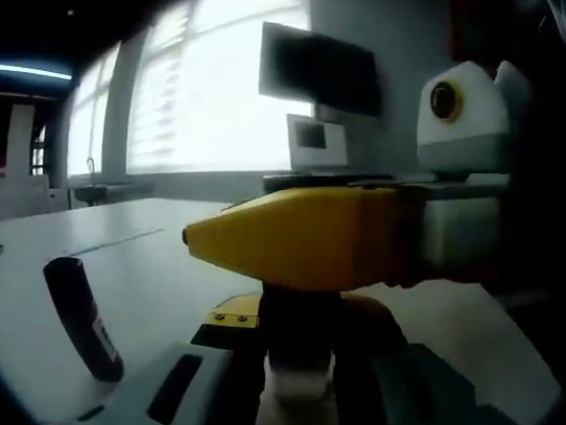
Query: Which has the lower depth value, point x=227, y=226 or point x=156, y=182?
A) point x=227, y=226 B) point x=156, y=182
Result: A)
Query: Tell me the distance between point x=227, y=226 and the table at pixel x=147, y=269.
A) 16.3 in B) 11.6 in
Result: B)
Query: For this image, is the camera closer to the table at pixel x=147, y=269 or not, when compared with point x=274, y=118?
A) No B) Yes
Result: B)
